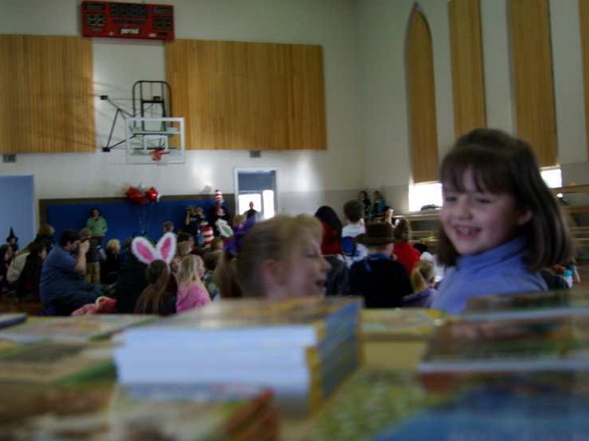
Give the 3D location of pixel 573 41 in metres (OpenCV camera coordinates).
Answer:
(4.21, -2.71, 10.75)

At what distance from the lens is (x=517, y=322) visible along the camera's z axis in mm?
995

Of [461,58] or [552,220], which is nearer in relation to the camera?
[552,220]

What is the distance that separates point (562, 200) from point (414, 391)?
35.2 ft

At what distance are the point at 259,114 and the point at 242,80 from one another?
802 millimetres

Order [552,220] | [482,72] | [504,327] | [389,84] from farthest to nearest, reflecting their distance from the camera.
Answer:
[389,84] > [482,72] > [552,220] > [504,327]

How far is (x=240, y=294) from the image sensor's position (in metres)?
2.52

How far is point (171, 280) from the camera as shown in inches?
203

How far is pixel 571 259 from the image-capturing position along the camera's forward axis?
7.02ft

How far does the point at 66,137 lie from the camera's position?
1342 cm

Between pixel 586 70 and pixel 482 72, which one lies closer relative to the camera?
pixel 586 70

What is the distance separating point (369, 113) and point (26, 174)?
7428 millimetres

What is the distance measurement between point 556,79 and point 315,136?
5.58m

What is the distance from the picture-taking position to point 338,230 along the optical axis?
18.8ft

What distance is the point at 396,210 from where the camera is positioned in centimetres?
1482

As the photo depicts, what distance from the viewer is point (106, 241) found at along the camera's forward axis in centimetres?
1353

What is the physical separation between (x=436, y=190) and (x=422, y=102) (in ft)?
5.91

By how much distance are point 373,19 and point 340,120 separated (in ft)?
7.44

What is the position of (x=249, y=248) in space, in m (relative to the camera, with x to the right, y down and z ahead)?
(-0.14, 0.09, 2.11)

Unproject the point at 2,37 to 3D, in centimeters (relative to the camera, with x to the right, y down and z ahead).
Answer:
(-563, -353, 1313)

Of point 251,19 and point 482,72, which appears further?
point 251,19

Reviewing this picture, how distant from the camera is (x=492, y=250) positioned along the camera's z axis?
1.83 m

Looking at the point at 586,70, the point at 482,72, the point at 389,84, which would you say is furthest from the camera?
the point at 389,84
